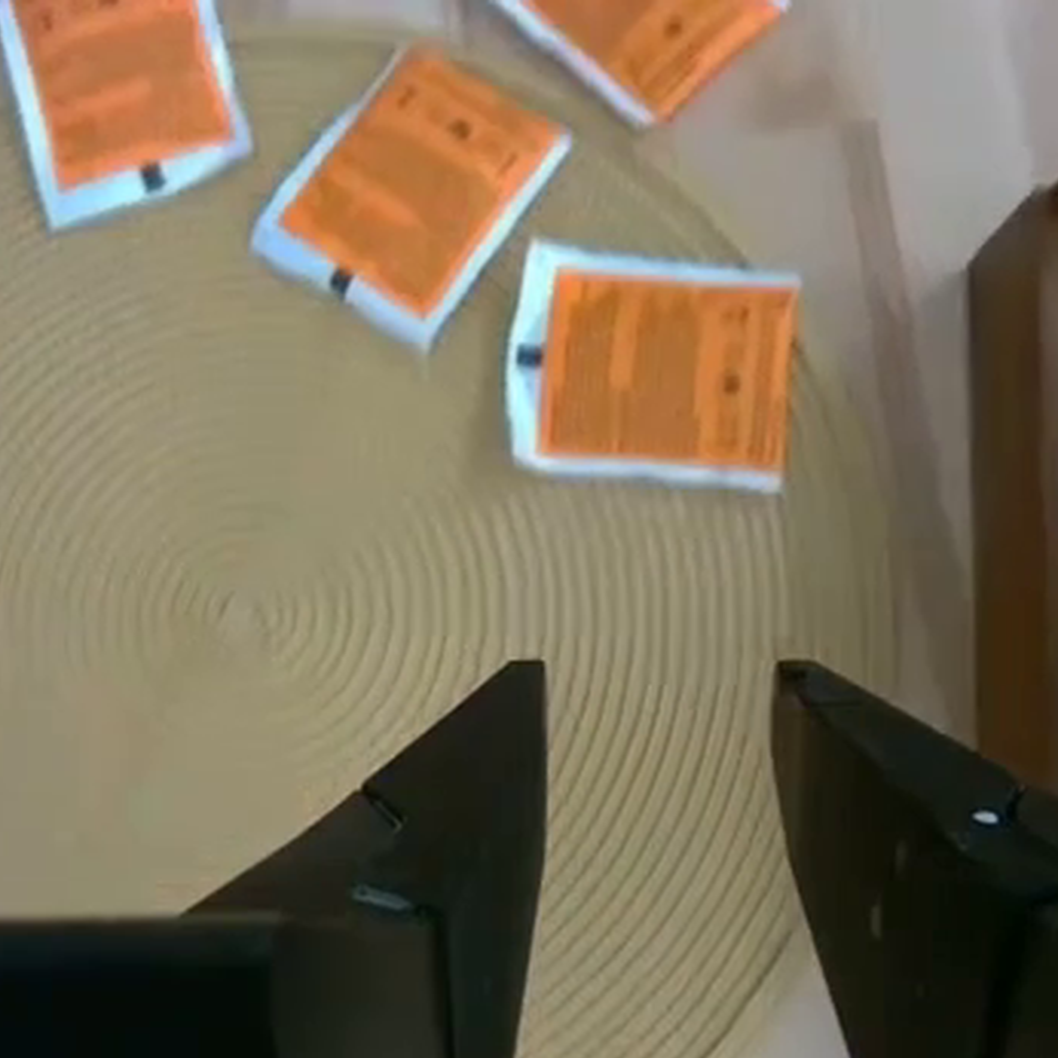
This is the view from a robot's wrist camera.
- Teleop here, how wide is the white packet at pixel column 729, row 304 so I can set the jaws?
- ~0.081 m.
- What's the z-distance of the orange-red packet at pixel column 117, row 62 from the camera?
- ~0.306 m.
